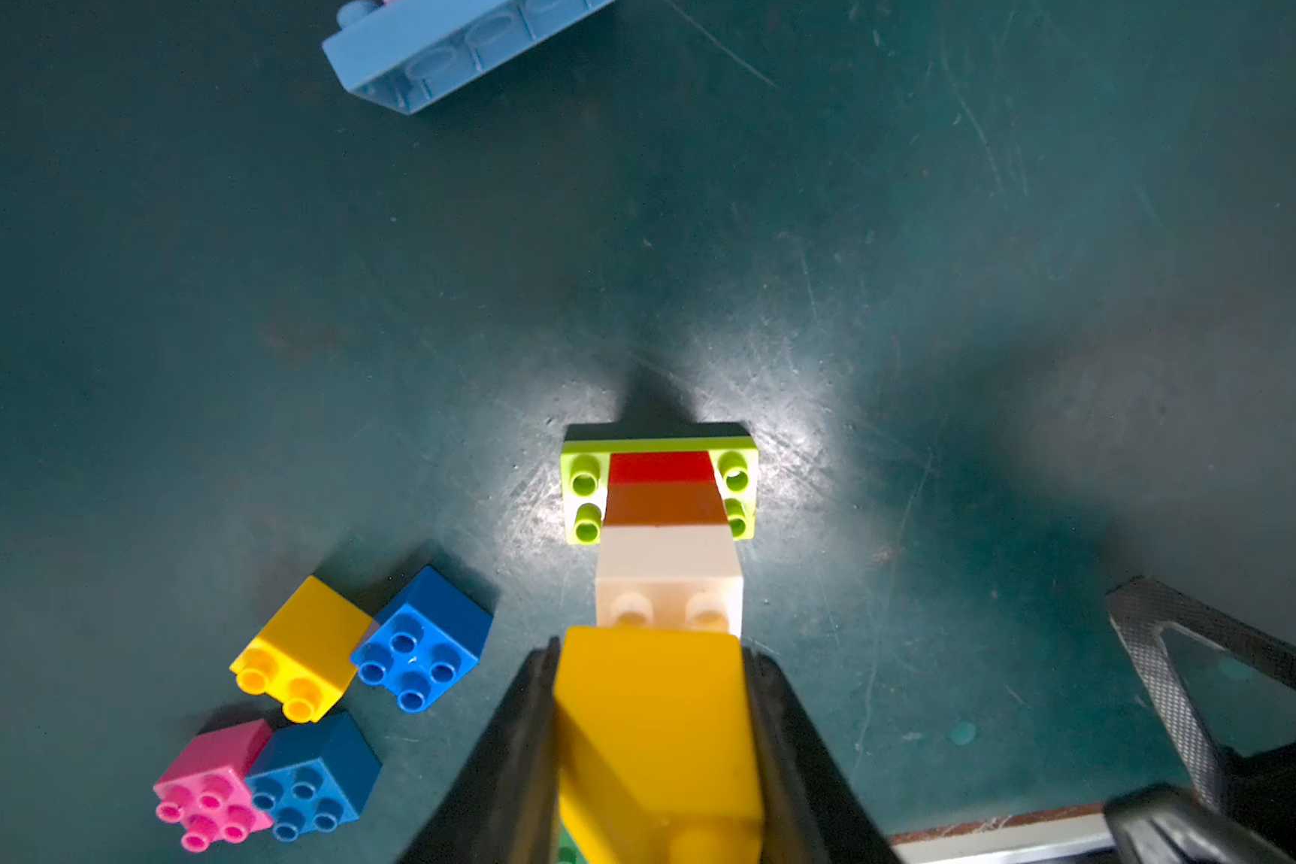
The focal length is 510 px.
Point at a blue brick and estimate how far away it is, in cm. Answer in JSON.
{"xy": [422, 649], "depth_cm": 16.9}
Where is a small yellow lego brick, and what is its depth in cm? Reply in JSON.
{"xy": [297, 668], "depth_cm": 15.9}
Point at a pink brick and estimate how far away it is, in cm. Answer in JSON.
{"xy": [202, 790], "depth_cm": 18.2}
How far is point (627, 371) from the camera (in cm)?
15.9
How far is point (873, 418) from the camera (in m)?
0.165
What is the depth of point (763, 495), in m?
0.173
